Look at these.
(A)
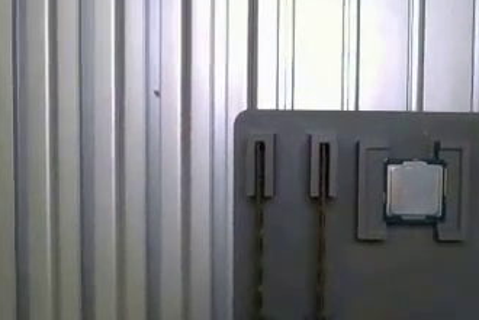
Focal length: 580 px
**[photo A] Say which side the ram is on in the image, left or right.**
right

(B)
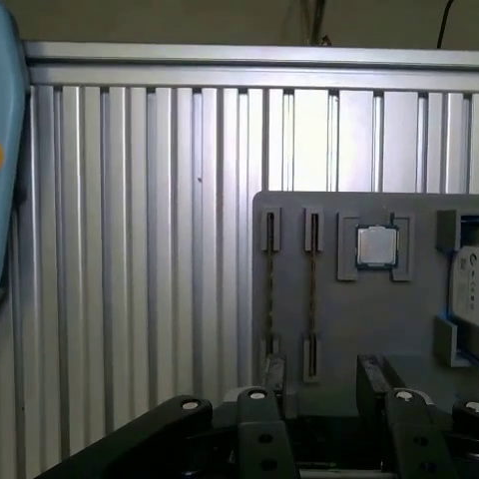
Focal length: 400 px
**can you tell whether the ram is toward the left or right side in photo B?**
right

